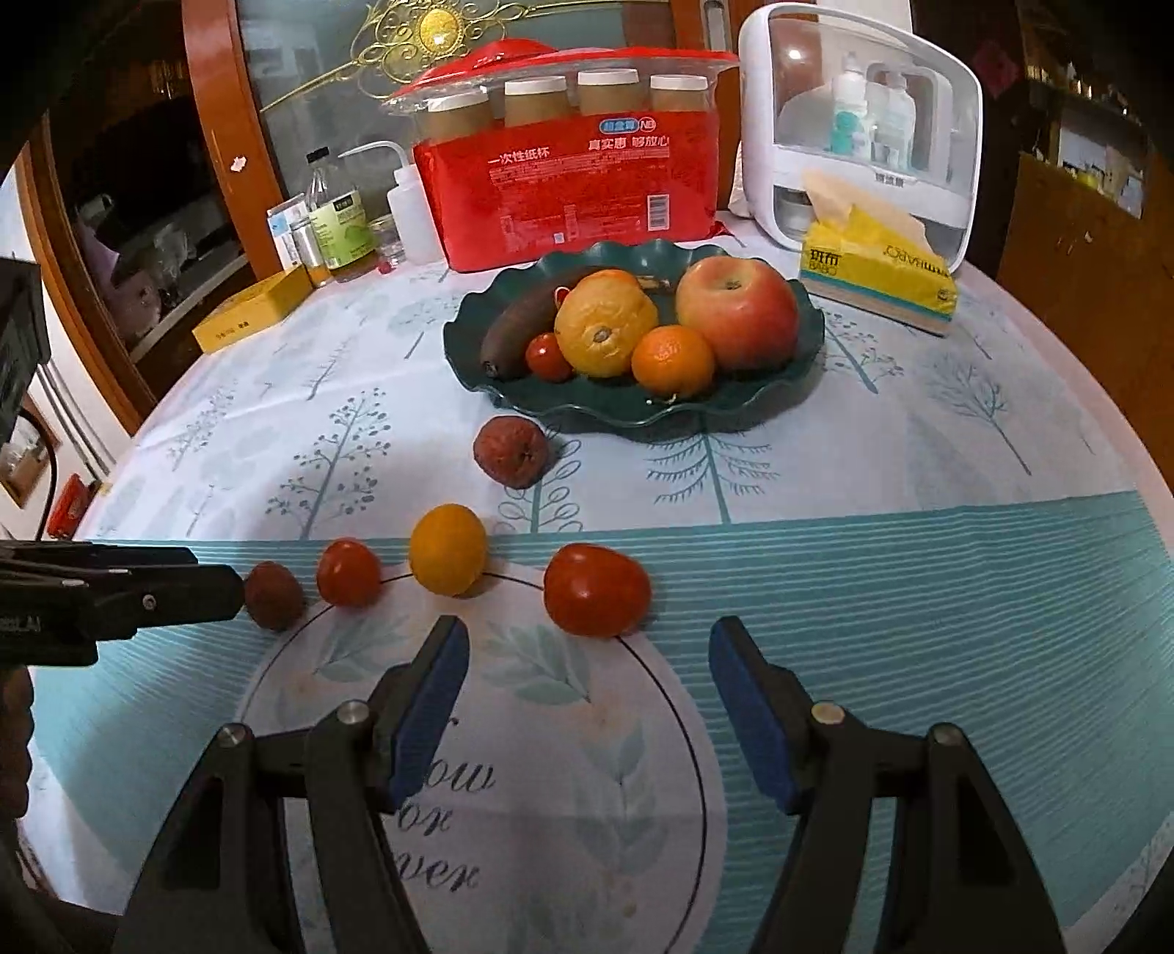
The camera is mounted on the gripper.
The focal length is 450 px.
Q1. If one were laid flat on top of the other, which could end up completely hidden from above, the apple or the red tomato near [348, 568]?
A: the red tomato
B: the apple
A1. A

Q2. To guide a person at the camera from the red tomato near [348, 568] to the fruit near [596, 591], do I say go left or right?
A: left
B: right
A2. B

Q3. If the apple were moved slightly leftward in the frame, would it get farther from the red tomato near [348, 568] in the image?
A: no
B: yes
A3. A

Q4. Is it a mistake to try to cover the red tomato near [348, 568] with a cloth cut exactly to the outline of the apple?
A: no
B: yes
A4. A

